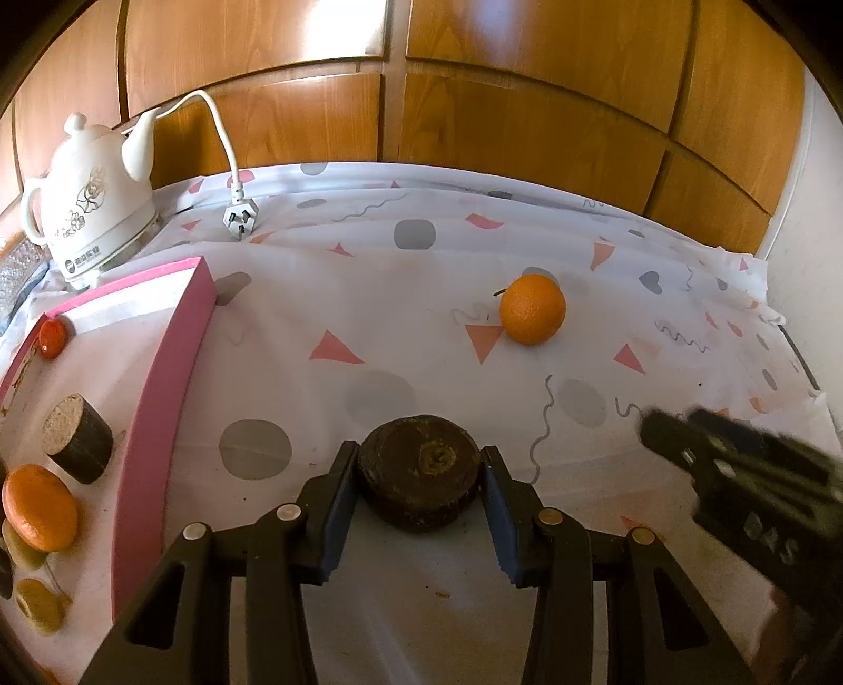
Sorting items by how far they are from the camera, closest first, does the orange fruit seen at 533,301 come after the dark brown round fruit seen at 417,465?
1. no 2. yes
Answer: 2
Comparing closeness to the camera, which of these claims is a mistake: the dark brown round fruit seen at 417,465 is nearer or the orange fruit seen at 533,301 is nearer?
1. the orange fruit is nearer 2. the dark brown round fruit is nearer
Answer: 1
